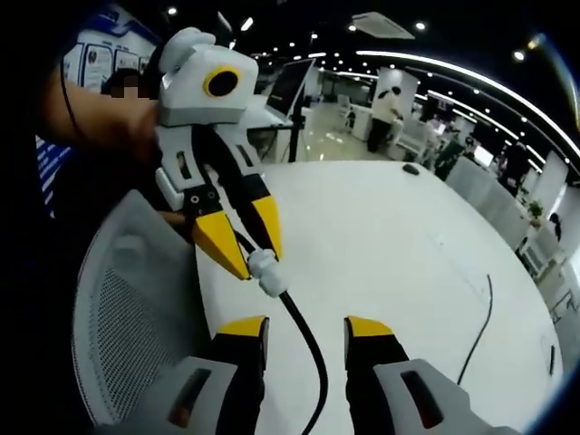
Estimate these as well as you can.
distance from camera to the gland (cm) = 11.4
camera-to-spot at pixel x=233, y=243 distance (cm) = 11.6
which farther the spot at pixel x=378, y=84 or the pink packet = not in view
range the spot at pixel x=410, y=118 to the spot at pixel x=278, y=352 (cm) = 345.3
